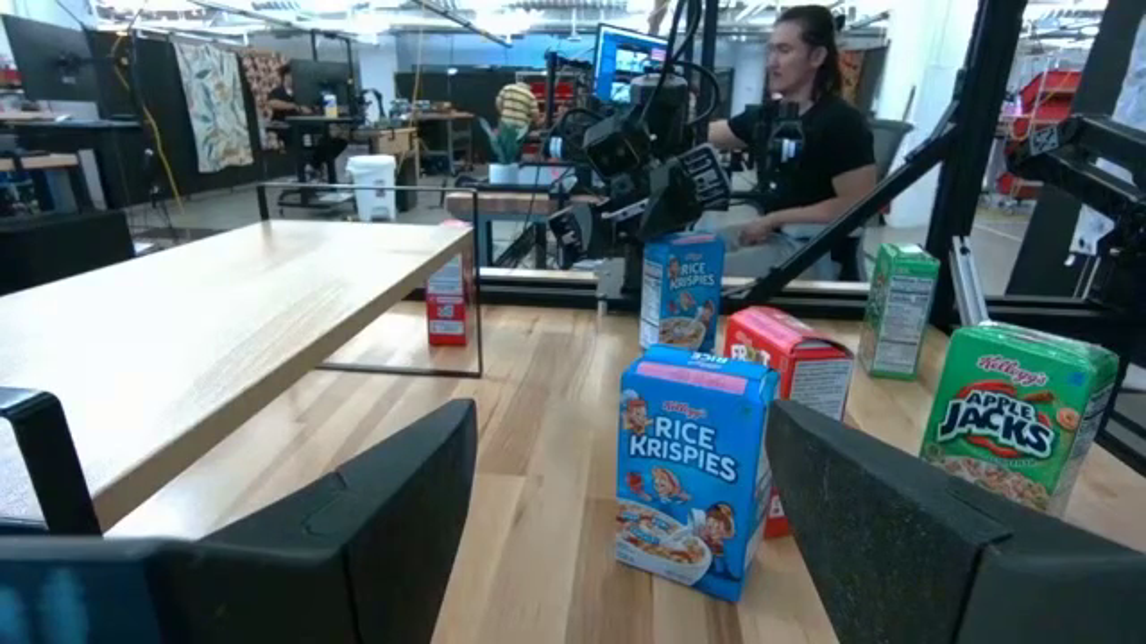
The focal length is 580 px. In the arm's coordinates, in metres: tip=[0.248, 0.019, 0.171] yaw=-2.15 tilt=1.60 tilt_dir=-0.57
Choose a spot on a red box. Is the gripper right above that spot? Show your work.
Red box: at (770, 338)
Going straight down, the gripper lands: below the picture
Offset right in the picture ≈ 0.101 m
Offset up in the picture ≈ 0.219 m
Picture right, in the arm's axes = (cos(yaw), sin(yaw)) = (cos(-2.15), sin(-2.15)) = (-0.547, -0.837)
Picture up, in the arm's axes = (-sin(yaw), cos(yaw)) = (0.837, -0.547)
Move = offset right · picture right + offset up · picture up = 0.101 · (-0.547, -0.837) + 0.219 · (0.837, -0.547) = (0.128, -0.204) m
Target = tip + move = (0.248, 0.019) + (0.128, -0.204) = (0.376, -0.185) m
Distance to move = √(0.128² + (-0.204)²) = 0.241 m
Lined up (within 0.02 m)? 0.241 ≥ 0.02, so no
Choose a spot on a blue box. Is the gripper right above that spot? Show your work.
Blue box: at (693, 474)
Going straight down, the gripper lands: below the picture
Offset right in the picture ≈ 0.048 m
Offset up in the picture ≈ 0.158 m
Picture right, in the arm's axes = (cos(yaw), sin(yaw)) = (cos(-2.15), sin(-2.15)) = (-0.547, -0.837)
Picture up, in the arm's axes = (-sin(yaw), cos(yaw)) = (0.837, -0.547)
Move = offset right · picture right + offset up · picture up = 0.048 · (-0.547, -0.837) + 0.158 · (0.837, -0.547) = (0.106, -0.127) m
Target = tip + move = (0.248, 0.019) + (0.106, -0.127) = (0.354, -0.108) m
Distance to move = √(0.106² + (-0.127)²) = 0.165 m
Lined up (within 0.02 m)? 0.165 ≥ 0.02, so no
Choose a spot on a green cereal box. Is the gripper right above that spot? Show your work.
Green cereal box: at (1025, 390)
Going straight down, the gripper lands: below the picture
Offset right in the picture ≈ 0.248 m
Offset up in the picture ≈ 0.209 m
Picture right, in the arm's axes = (cos(yaw), sin(yaw)) = (cos(-2.15), sin(-2.15)) = (-0.547, -0.837)
Picture up, in the arm's axes = (-sin(yaw), cos(yaw)) = (0.837, -0.547)
Move = offset right · picture right + offset up · picture up = 0.248 · (-0.547, -0.837) + 0.209 · (0.837, -0.547) = (0.039, -0.322) m
Target = tip + move = (0.248, 0.019) + (0.039, -0.322) = (0.287, -0.303) m
Distance to move = √(0.039² + (-0.322)²) = 0.324 m
Lined up (within 0.02 m)? 0.324 ≥ 0.02, so no
